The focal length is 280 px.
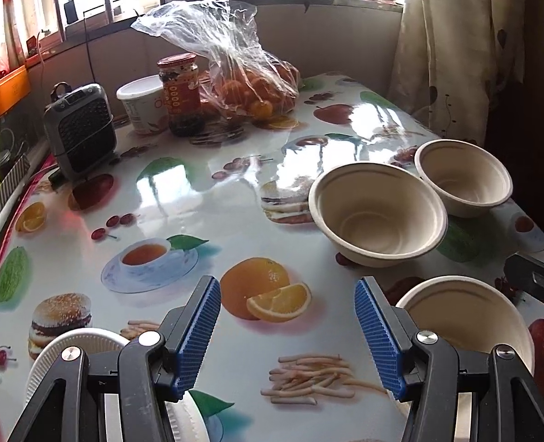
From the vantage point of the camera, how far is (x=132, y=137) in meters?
0.47

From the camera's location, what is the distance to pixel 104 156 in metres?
0.40

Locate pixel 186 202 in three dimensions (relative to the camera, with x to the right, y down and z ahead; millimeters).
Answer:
(-102, -22, 330)

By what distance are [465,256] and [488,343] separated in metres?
0.11

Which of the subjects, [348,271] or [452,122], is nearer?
[348,271]

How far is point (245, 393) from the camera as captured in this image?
0.589 feet

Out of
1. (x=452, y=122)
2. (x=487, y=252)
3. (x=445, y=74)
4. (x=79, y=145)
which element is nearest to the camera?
(x=487, y=252)

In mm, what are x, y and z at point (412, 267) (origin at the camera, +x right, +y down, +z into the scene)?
(136, 46, 249)

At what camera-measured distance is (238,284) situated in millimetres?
249

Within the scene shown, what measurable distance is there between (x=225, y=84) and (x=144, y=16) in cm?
20.5

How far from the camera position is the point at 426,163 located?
1.015ft

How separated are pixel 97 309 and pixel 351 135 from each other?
1.390 ft

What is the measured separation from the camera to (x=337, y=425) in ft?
0.52

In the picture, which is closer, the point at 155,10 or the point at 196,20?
the point at 155,10

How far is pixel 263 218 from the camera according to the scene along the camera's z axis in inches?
12.01

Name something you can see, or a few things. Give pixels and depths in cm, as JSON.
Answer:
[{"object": "dark jar", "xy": [181, 94], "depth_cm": 40.1}, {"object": "white tub", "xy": [142, 103], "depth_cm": 41.9}, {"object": "small grey heater", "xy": [79, 128], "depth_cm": 33.8}]

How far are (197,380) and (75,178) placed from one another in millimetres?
369

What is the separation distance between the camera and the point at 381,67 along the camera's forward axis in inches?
27.54
